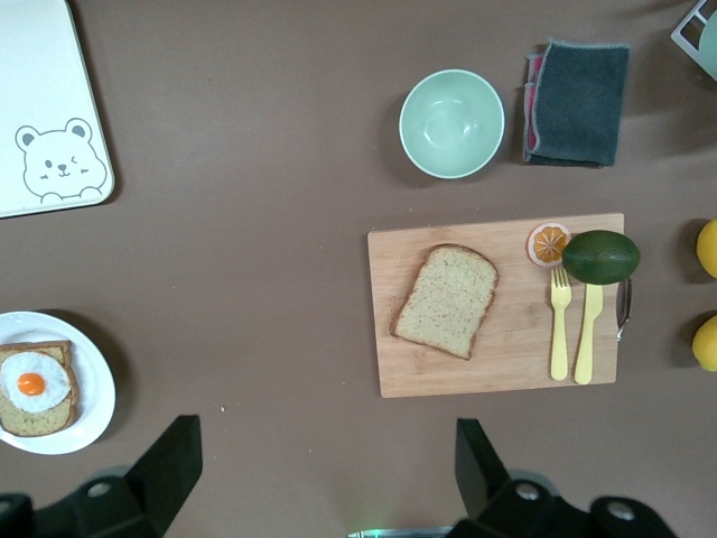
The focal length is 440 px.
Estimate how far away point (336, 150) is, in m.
0.56
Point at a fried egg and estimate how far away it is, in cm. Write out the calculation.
Pixel: (34, 380)
Edge pixels: (9, 357), (56, 404)
Size in the image = sqrt((56 - 9)^2 + (404 - 357)^2) = 66 px
Real size ≈ 9.3 cm
Distance from the camera = focal length * real size / size in the image = 440 * 9.3 / 66 = 62.0 cm
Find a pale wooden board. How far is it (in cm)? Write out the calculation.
Pixel: (511, 350)
Edge pixels: (495, 223), (508, 389)
Size in the image = sqrt((508 - 495)^2 + (389 - 223)^2) = 167 px
Real size ≈ 23.4 cm
Distance from the camera = focal length * real size / size in the image = 440 * 23.4 / 167 = 61.7 cm
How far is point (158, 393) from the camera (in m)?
0.64
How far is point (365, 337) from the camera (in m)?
0.61
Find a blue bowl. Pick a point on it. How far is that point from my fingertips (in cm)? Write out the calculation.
Where the fingertips would meet: pixel (332, 428), depth ≈ 16.4 cm
Blue bowl: pixel (452, 123), depth ≈ 52.8 cm
Forward = object depth - fingertip depth = 52.8 - 16.4 = 36.4 cm
Right of the fingertips ≈ 12.2 cm
Down from the fingertips ≈ -23.9 cm
Total distance = sqrt(forward^2 + right^2 + down^2) = sqrt(36.4^2 + 12.2^2 + (-23.9)^2) = 45.2 cm
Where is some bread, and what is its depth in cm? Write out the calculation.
Pixel: (441, 314)
Edge pixels: (428, 345), (468, 248)
Size in the image = sqrt((468 - 428)^2 + (345 - 248)^2) = 105 px
Real size ≈ 14.4 cm
Distance from the camera = focal length * real size / size in the image = 440 * 14.4 / 105 = 60.3 cm
